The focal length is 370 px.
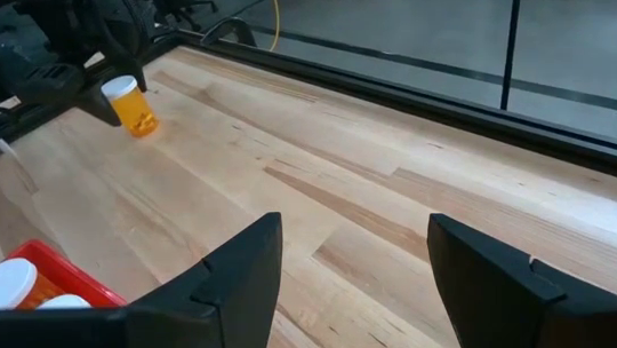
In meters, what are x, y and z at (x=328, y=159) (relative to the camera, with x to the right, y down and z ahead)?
(0.020, -0.014, 0.366)

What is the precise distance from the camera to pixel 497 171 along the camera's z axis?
0.997 ft

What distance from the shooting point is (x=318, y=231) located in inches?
12.13

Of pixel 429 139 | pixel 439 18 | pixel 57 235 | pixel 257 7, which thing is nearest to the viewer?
pixel 429 139

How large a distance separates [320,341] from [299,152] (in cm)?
19.2

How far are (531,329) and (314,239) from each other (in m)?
0.247

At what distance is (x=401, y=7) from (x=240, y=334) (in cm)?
297.9

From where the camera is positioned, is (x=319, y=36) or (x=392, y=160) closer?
(x=392, y=160)

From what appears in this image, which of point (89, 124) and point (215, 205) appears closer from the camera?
point (215, 205)

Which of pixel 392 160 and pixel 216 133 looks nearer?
pixel 392 160

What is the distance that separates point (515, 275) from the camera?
0.218 feet

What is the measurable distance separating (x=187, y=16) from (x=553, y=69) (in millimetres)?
2882

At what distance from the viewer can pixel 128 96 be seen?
45.0 cm

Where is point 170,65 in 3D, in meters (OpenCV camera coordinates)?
(-0.229, -0.180, 0.621)

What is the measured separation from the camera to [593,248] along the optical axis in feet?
0.787

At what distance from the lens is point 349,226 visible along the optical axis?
0.304 metres

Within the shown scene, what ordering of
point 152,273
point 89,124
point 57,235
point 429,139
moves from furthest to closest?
point 89,124, point 57,235, point 429,139, point 152,273

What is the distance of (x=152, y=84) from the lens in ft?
1.940

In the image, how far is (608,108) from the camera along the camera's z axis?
149.0 centimetres

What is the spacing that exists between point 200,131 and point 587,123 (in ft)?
5.379

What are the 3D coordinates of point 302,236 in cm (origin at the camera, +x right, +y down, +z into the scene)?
(-0.5, 5.1, 30.8)

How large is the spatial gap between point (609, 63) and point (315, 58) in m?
1.586

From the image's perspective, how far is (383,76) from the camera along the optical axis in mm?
2074
